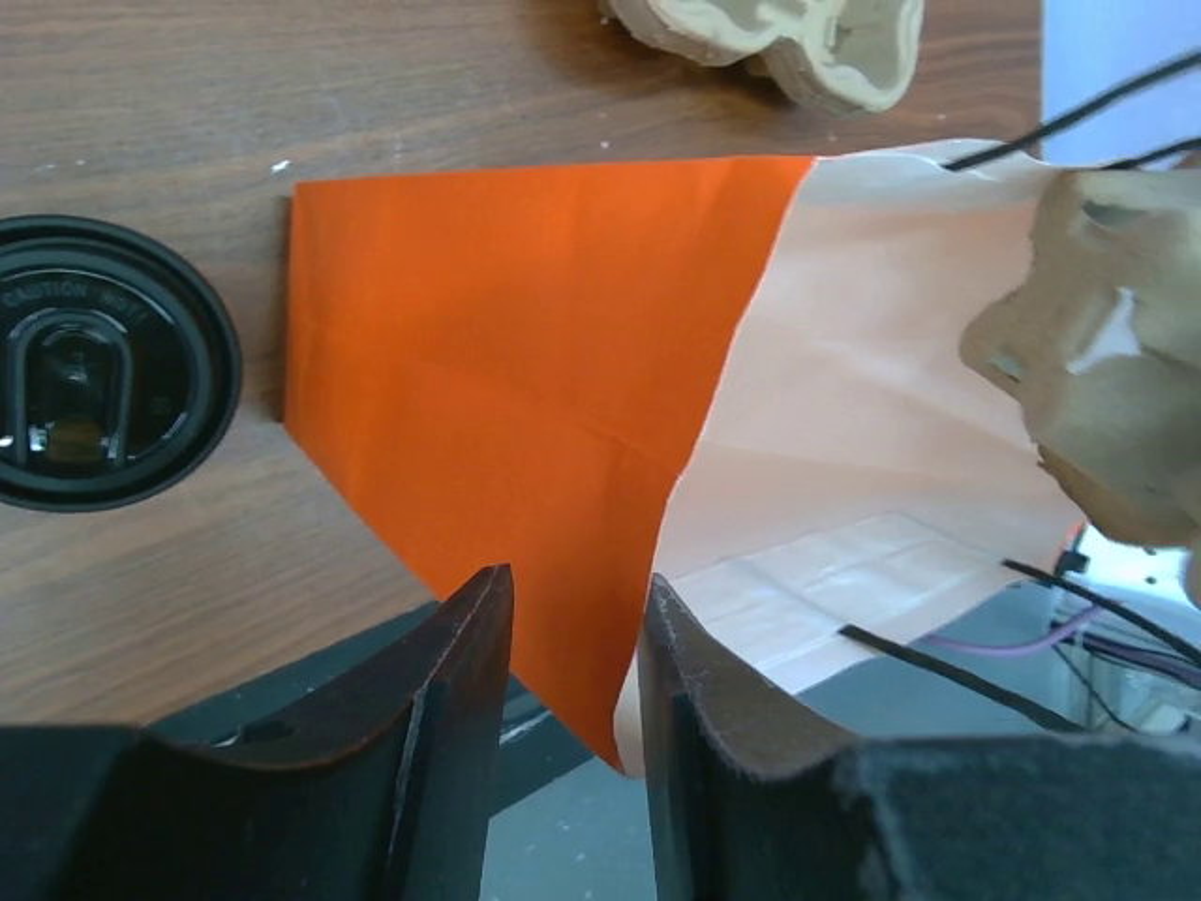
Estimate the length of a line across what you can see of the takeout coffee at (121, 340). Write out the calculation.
Real size ~ 8.4 cm
Endpoints: (121, 228), (121, 505)
Size in the image = 505 - 228 = 277 px
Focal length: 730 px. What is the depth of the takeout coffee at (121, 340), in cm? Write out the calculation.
Depth = focal length * real size / size in the image = 730 * 8.4 / 277 = 22.1 cm
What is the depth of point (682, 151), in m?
0.440
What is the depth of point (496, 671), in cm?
11.8
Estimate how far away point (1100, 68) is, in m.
0.652
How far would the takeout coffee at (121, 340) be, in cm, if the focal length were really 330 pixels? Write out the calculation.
Depth = focal length * real size / size in the image = 330 * 8.4 / 277 = 10.0 cm
